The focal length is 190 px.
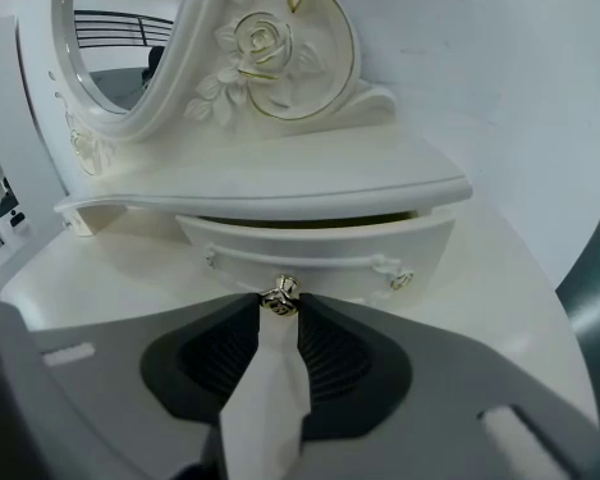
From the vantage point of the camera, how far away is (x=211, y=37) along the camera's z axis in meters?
0.128

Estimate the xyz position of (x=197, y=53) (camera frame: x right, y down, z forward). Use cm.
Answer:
(-11.4, -20.7, 13.8)

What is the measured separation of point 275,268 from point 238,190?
5.5 cm

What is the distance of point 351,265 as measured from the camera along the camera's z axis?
0.380 feet

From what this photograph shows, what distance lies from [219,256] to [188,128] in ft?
0.705

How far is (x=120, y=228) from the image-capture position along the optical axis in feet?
1.023

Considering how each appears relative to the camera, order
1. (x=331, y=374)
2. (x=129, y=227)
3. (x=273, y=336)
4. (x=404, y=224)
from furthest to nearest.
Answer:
(x=129, y=227) → (x=273, y=336) → (x=404, y=224) → (x=331, y=374)

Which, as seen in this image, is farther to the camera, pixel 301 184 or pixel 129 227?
pixel 129 227

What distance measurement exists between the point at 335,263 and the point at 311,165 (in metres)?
0.065

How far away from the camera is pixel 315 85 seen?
6.14 inches

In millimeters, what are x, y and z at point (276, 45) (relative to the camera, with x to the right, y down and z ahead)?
(-18, -178, 124)

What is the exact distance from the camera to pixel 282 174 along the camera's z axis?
121 mm

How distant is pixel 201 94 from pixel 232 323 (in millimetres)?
258

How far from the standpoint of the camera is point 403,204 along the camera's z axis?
3.45 inches

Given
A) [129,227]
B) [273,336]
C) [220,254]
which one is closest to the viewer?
[220,254]

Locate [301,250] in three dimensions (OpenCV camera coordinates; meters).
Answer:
(0.001, 0.006, 0.113)

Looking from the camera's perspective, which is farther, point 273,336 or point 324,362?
point 273,336

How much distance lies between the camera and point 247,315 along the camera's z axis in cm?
9.6

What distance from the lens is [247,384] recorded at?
119 mm

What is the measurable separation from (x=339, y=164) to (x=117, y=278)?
12.37 inches

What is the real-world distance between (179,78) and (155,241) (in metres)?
0.240

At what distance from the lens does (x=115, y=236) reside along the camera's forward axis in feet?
0.963

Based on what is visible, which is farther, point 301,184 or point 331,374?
point 301,184
